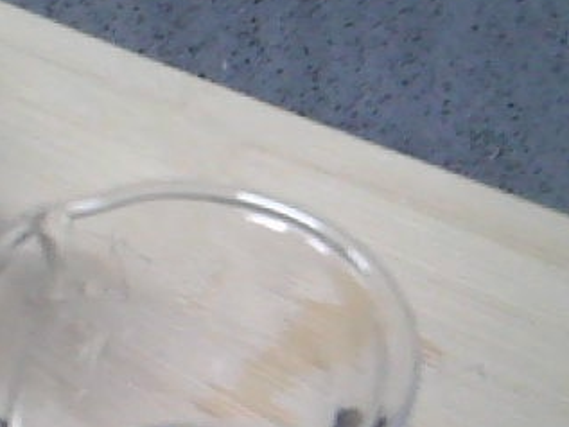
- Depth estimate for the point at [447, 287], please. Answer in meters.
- 0.240 meters
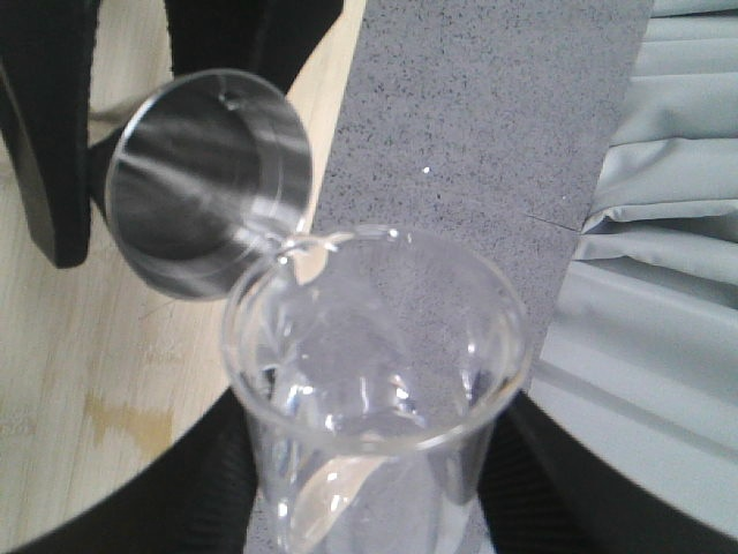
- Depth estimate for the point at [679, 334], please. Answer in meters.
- 0.468 meters
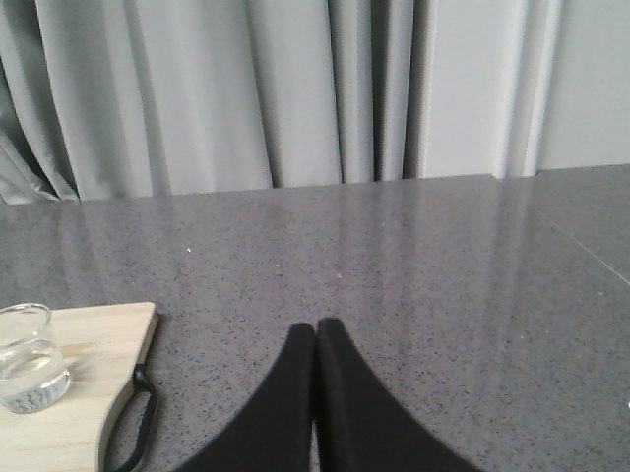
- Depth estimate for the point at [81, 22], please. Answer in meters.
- 0.645 meters
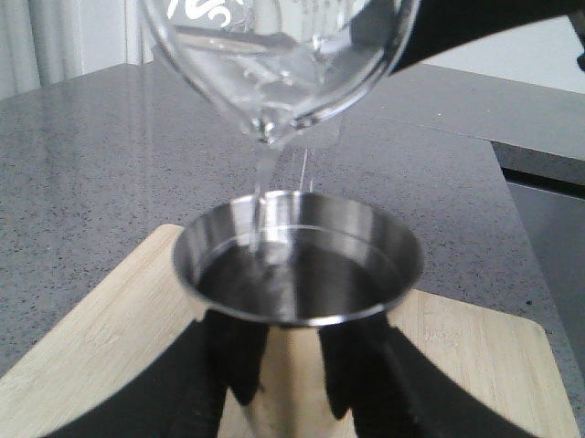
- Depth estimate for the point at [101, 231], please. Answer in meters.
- 0.355 meters
